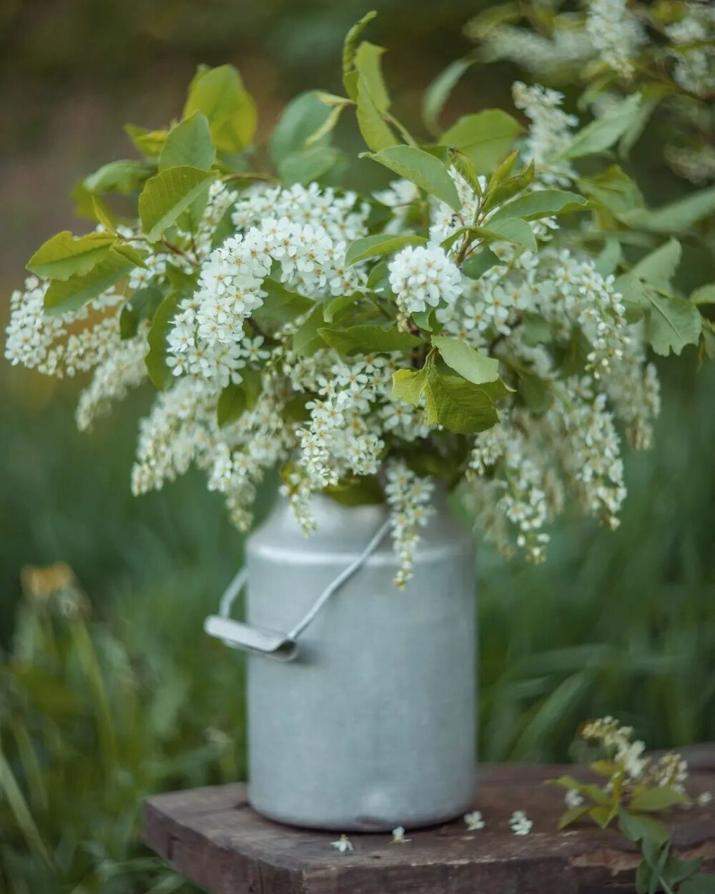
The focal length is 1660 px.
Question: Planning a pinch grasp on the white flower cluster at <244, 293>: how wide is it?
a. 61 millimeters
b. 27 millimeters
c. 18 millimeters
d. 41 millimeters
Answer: d

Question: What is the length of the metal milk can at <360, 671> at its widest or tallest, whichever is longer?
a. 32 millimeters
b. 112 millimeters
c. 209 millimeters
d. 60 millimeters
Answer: c

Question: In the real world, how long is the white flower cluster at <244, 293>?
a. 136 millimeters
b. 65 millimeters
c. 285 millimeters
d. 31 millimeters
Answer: a

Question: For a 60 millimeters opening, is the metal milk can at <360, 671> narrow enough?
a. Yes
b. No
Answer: b

